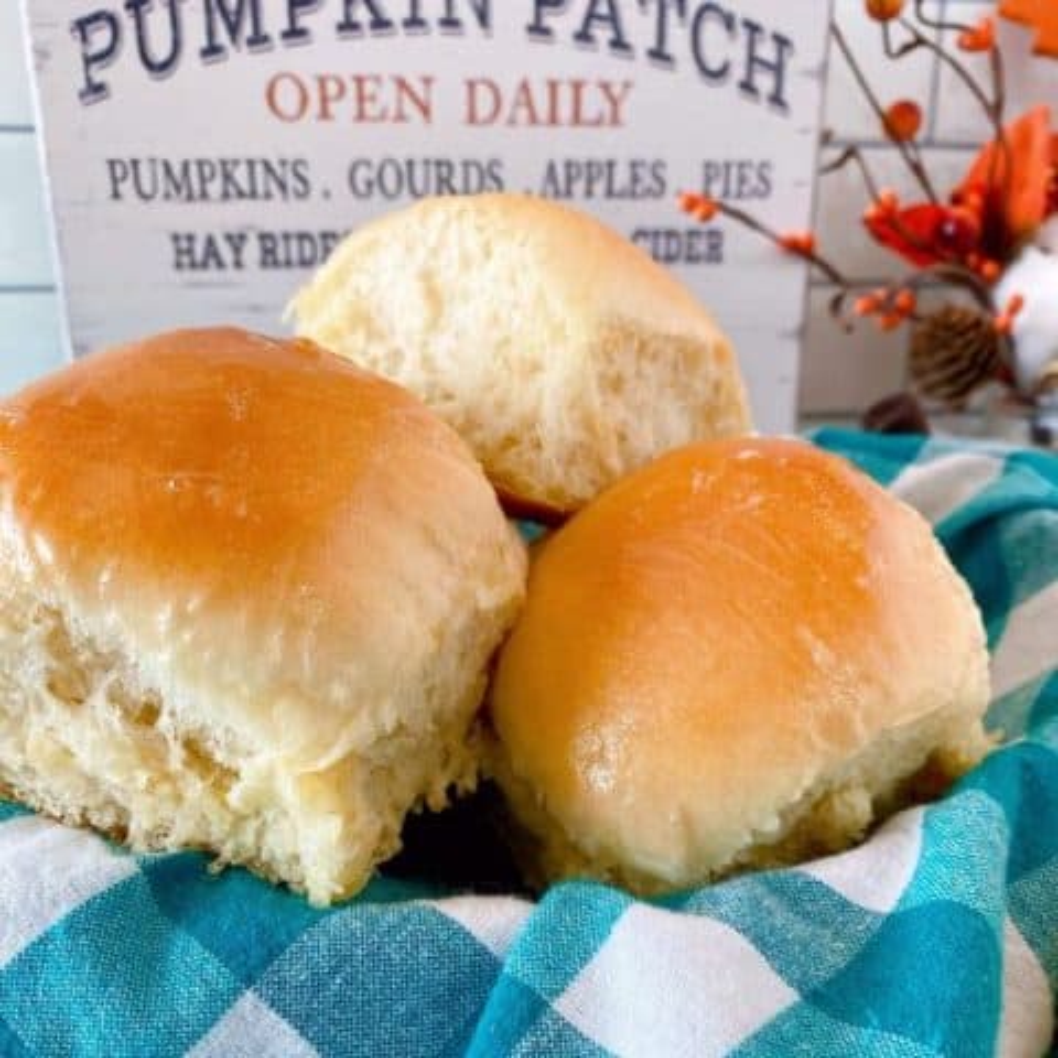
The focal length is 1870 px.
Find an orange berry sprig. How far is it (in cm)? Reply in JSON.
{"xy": [810, 252], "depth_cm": 44.1}
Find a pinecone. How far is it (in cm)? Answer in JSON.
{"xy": [955, 353], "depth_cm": 46.3}
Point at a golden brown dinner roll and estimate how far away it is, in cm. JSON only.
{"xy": [730, 671], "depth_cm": 27.1}
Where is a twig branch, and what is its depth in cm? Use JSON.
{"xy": [882, 115], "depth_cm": 45.6}
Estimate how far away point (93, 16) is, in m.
0.396
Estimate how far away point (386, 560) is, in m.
0.268
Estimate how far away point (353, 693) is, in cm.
26.3
